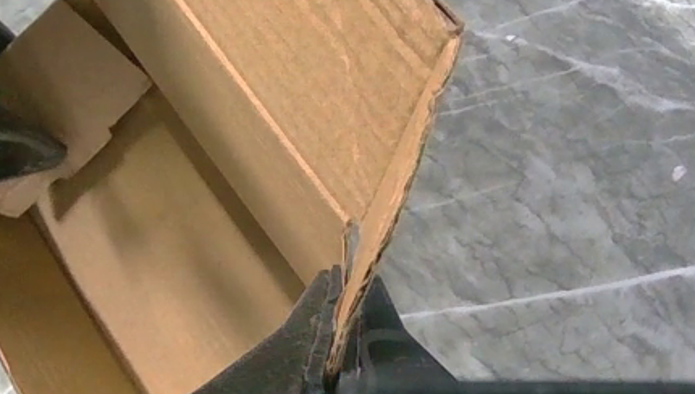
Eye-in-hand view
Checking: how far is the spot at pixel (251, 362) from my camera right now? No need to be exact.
about 10 cm
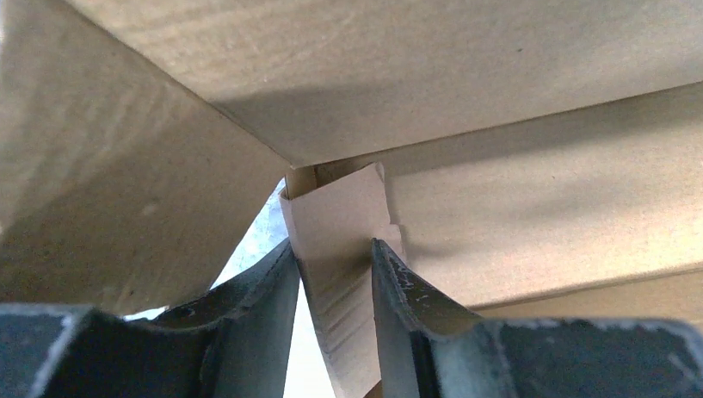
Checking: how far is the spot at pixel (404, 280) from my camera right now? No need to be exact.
about 10 cm
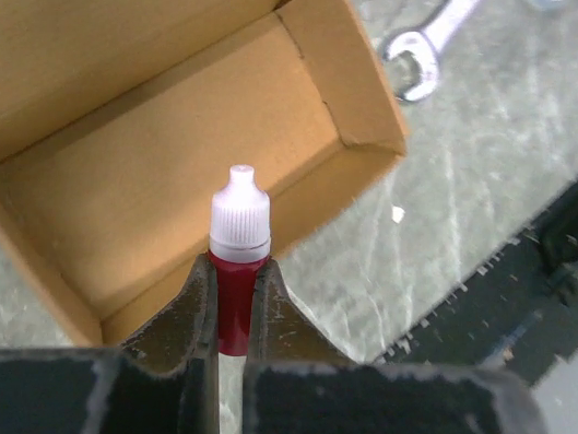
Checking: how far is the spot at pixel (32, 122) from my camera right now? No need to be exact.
about 18 cm
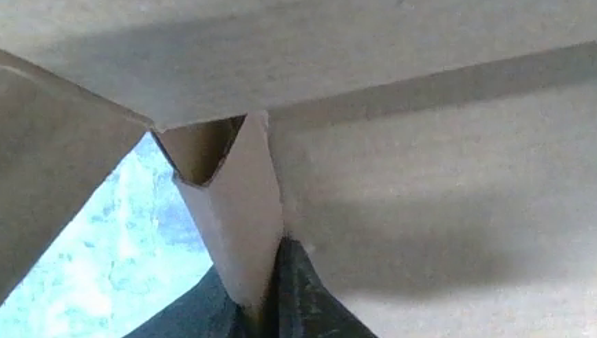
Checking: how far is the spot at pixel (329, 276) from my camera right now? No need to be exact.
about 16 cm
